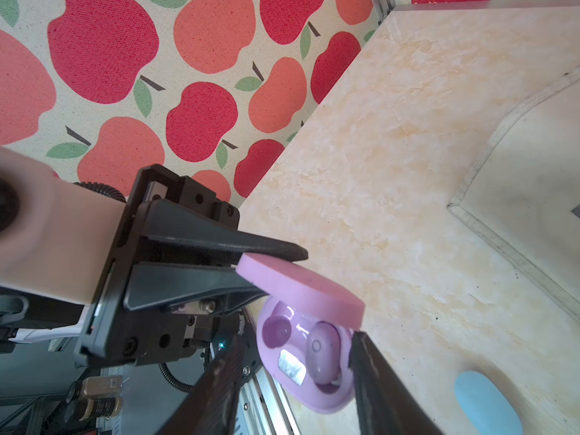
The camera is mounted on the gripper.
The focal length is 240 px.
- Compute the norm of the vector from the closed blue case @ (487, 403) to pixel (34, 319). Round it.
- about 39 cm
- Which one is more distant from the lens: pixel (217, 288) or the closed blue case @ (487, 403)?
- the closed blue case @ (487, 403)
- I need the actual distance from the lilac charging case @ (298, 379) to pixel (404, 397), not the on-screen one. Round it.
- about 5 cm
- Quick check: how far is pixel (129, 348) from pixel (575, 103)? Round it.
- about 38 cm
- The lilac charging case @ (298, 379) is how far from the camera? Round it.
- about 11 cm
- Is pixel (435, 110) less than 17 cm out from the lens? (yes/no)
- no
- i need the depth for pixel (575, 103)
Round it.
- about 21 cm
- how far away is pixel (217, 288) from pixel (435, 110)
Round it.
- about 47 cm
